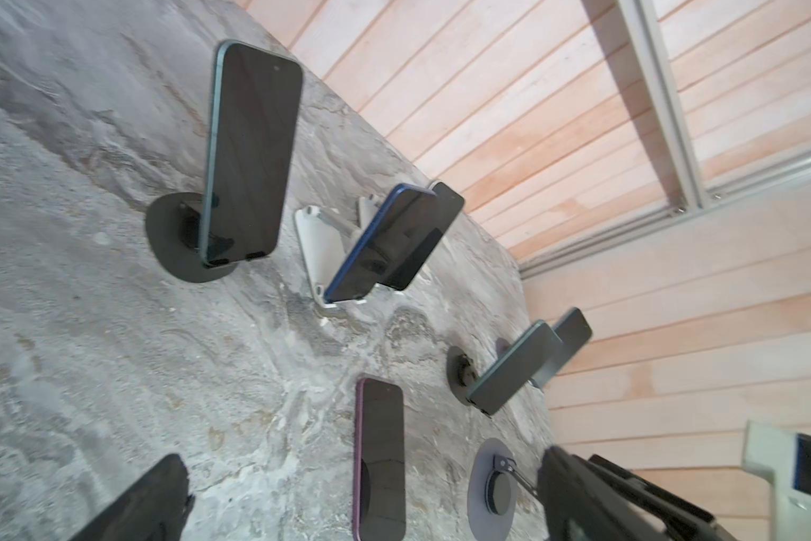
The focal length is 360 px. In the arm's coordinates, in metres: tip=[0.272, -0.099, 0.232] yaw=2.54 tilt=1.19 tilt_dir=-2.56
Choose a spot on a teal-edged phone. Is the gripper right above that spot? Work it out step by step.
Teal-edged phone: pixel (252, 158)
Spot straight below the gripper: (115, 498)
Error right in the image ≈ -0.005 m (as if seen from straight overhead; perspective puts the point's pixel right of the landing spot)
Error up in the image ≈ 0.196 m
Image right, in the arm's axes = (cos(yaw), sin(yaw)) = (cos(2.54), sin(2.54)) = (-0.824, 0.566)
Image up, in the arm's axes = (-sin(yaw), cos(yaw)) = (-0.566, -0.824)
Move = error right · image right + error up · image up = -0.005 · (-0.824, 0.566) + 0.196 · (-0.566, -0.824) = (-0.107, -0.164) m
Target = tip + move = (0.272, -0.099) + (-0.107, -0.164) = (0.165, -0.263) m
Distance to move = √((-0.107)² + (-0.164)²) = 0.196 m
Lined up (within 0.02 m)? 0.196 ≥ 0.02, so no
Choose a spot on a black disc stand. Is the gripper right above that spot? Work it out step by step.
Black disc stand: pixel (171, 252)
Spot straight below the gripper: (115, 498)
Error right in the image ≈ -0.014 m (as if seen from straight overhead; perspective puts the point's pixel right of the landing spot)
Error up in the image ≈ 0.167 m
Image right, in the arm's axes = (cos(yaw), sin(yaw)) = (cos(2.54), sin(2.54)) = (-0.824, 0.566)
Image up, in the arm's axes = (-sin(yaw), cos(yaw)) = (-0.566, -0.824)
Move = error right · image right + error up · image up = -0.014 · (-0.824, 0.566) + 0.167 · (-0.566, -0.824) = (-0.083, -0.146) m
Target = tip + move = (0.272, -0.099) + (-0.083, -0.146) = (0.189, -0.245) m
Distance to move = √((-0.083)² + (-0.146)²) = 0.168 m
Lined up (within 0.02 m)? 0.168 ≥ 0.02, so no
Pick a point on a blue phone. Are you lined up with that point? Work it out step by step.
Blue phone: pixel (387, 246)
Spot straight below the gripper: (115, 498)
Error right in the image ≈ 0.160 m
Error up in the image ≈ 0.212 m
Image right, in the arm's axes = (cos(yaw), sin(yaw)) = (cos(2.54), sin(2.54)) = (-0.824, 0.566)
Image up, in the arm's axes = (-sin(yaw), cos(yaw)) = (-0.566, -0.824)
Move = error right · image right + error up · image up = 0.160 · (-0.824, 0.566) + 0.212 · (-0.566, -0.824) = (-0.252, -0.084) m
Target = tip + move = (0.272, -0.099) + (-0.252, -0.084) = (0.020, -0.183) m
Distance to move = √((-0.252)² + (-0.084)²) = 0.266 m
Lined up (within 0.02 m)? 0.266 ≥ 0.02, so no
